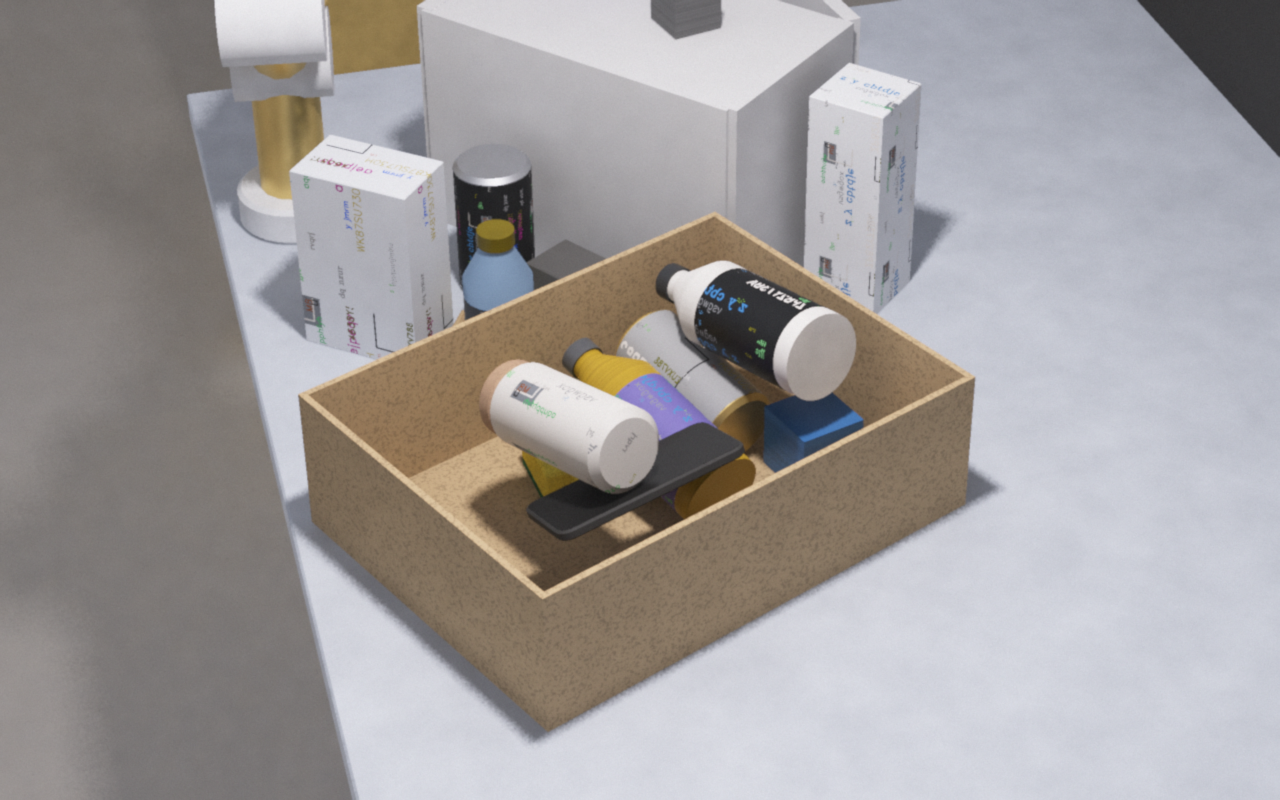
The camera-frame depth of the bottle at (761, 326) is 6.3 ft.
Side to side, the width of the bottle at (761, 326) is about 0.2 ft.
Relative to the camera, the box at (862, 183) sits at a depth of 6.9 ft.
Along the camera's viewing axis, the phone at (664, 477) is 6.0 ft out.
